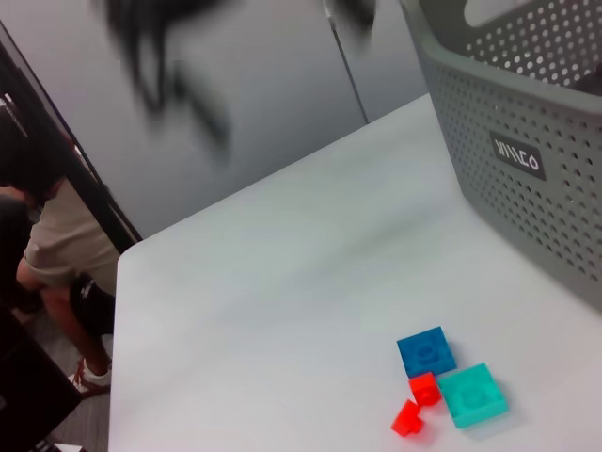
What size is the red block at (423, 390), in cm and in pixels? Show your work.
Physical size ≈ 1.5 cm
Opposite edges: (414, 394), (438, 386)
Size in the image = √((438 - 414)² + (394 - 386)²) = 25 px
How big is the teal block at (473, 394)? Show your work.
Physical size ≈ 3.1 cm
Opposite edges: (447, 405), (497, 385)
Size in the image = √((497 - 447)² + (405 - 385)²) = 54 px
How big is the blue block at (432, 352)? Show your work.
Physical size ≈ 3.1 cm
Opposite edges: (403, 362), (449, 347)
Size in the image = √((449 - 403)² + (362 - 347)²) = 48 px
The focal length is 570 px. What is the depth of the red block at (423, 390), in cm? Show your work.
Depth = focal length × physical size / size in the image = 570 × 1.5 / 25 = 34.2 cm
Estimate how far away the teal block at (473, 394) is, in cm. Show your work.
Depth = focal length × physical size / size in the image = 570 × 3.1 / 54 = 32.7 cm
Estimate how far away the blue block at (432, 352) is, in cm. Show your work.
Depth = focal length × physical size / size in the image = 570 × 3.1 / 48 = 36.8 cm
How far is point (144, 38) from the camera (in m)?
0.75
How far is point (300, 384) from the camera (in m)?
0.41
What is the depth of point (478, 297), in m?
0.41
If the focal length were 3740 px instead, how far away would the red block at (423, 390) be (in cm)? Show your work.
Depth = focal length × physical size / size in the image = 3740 × 1.5 / 25 = 224.4 cm
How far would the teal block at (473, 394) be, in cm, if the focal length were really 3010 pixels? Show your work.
Depth = focal length × physical size / size in the image = 3010 × 3.1 / 54 = 172.8 cm
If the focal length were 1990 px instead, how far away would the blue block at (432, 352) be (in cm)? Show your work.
Depth = focal length × physical size / size in the image = 1990 × 3.1 / 48 = 128.5 cm
